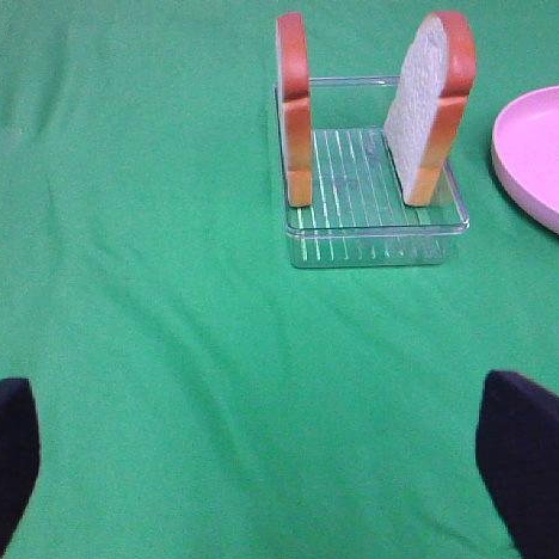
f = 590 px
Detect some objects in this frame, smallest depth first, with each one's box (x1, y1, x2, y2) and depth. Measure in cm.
bread slice: [276, 12, 312, 207], 42.1 cm
bread slice: [385, 11, 477, 207], 45.0 cm

